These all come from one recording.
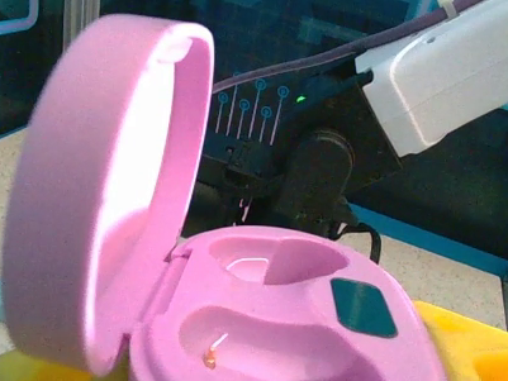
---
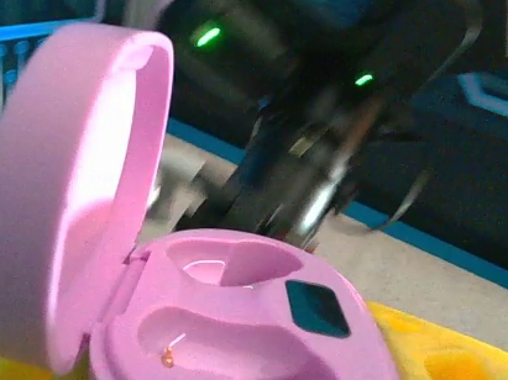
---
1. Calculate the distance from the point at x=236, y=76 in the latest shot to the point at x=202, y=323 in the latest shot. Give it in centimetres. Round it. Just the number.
20
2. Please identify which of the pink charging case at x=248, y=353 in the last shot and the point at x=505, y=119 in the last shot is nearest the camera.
pink charging case at x=248, y=353 in the last shot
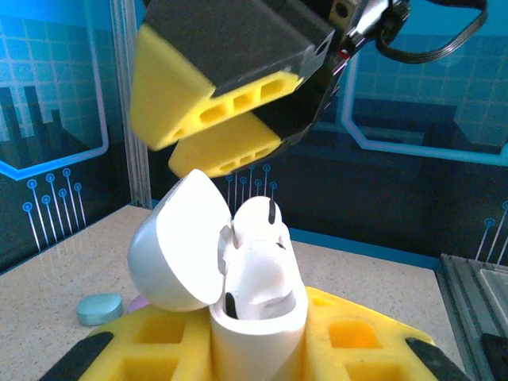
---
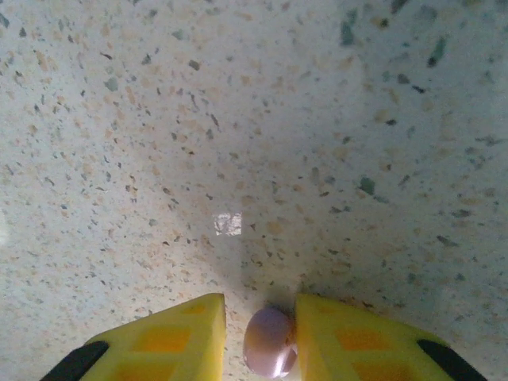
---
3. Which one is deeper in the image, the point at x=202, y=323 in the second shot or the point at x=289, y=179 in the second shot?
point at x=289, y=179 in the second shot
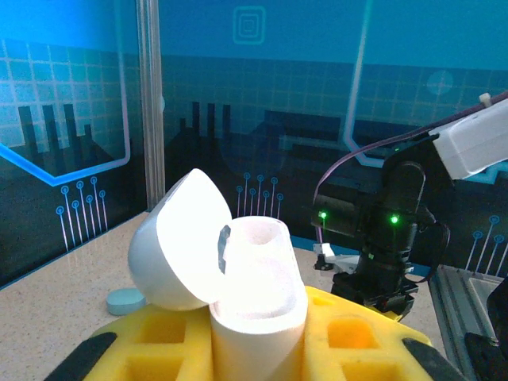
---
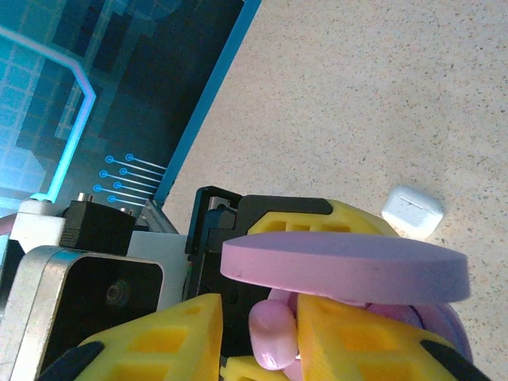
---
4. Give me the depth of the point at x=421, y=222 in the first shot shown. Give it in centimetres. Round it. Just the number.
71
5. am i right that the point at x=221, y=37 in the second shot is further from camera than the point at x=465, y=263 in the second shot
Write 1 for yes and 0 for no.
0
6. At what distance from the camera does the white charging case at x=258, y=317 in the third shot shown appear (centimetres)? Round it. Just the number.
6
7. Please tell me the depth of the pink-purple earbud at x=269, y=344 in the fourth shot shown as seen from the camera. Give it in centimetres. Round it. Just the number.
9
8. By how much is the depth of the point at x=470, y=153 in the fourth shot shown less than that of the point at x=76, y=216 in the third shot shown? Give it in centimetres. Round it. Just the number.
61
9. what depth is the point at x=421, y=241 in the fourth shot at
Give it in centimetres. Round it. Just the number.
7
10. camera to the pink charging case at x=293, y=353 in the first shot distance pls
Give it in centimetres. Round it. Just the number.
6
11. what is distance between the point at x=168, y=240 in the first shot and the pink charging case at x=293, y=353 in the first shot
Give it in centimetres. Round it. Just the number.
3
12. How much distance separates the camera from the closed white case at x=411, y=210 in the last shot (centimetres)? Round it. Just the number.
33
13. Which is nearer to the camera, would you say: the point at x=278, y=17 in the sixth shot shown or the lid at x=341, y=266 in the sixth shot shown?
lid at x=341, y=266 in the sixth shot shown
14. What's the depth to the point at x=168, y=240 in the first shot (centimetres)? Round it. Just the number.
9
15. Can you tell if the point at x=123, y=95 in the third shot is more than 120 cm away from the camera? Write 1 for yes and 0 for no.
0
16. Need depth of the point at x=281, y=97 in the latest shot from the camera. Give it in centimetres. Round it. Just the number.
54
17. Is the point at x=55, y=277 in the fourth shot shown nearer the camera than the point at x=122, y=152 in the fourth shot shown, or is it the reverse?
point at x=122, y=152 in the fourth shot shown
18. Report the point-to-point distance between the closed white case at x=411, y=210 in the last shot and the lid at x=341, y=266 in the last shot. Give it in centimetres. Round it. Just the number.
31
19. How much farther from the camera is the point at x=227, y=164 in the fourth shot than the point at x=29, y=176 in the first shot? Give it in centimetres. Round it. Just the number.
3
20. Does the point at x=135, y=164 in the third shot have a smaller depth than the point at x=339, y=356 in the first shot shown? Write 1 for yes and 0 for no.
0
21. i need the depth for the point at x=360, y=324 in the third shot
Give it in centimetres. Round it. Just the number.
7
